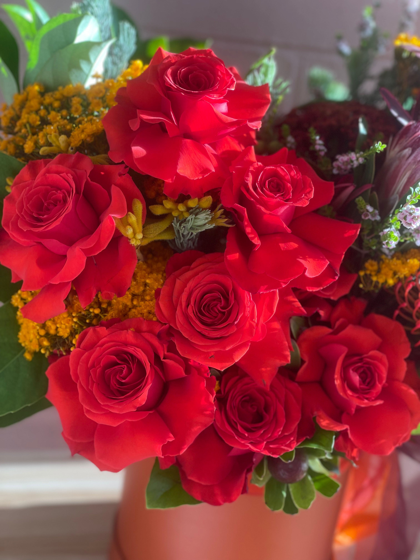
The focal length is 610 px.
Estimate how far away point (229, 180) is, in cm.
32.6
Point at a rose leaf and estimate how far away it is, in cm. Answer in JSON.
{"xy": [166, 489], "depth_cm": 37.6}
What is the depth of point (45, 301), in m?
0.329
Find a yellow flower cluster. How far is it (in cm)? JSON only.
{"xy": [97, 309], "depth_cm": 34.9}
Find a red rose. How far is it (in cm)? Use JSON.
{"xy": [129, 394], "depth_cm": 32.2}
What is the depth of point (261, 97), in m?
0.343
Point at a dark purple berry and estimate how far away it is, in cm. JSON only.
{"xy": [289, 467], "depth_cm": 36.5}
